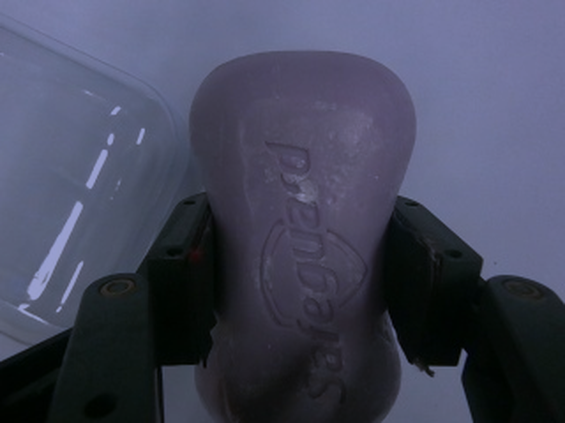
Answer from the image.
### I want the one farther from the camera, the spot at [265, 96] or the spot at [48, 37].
The spot at [48, 37]

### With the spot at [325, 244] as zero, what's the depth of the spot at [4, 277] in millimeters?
Around 59 mm

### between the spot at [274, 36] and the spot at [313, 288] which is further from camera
The spot at [274, 36]

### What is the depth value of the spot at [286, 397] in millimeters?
Around 82 mm

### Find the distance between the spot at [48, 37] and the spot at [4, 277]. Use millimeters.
Around 93 mm

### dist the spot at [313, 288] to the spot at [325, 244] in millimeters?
Around 10 mm

